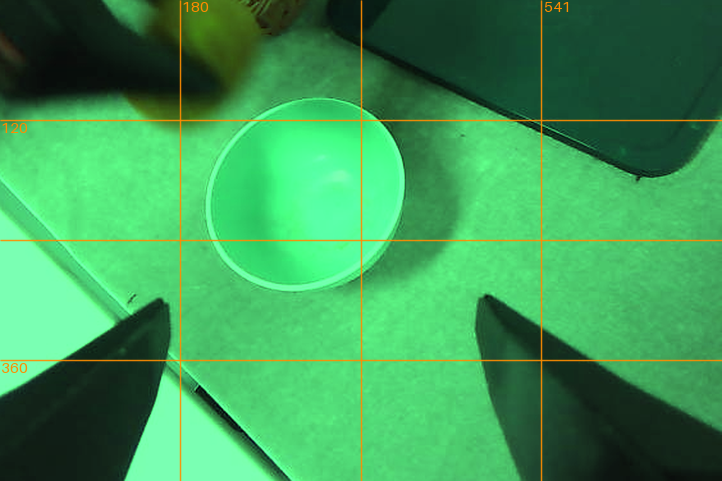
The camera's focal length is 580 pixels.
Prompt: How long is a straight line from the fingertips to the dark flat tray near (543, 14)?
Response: The dark flat tray near (543, 14) is 0.335 meters away.

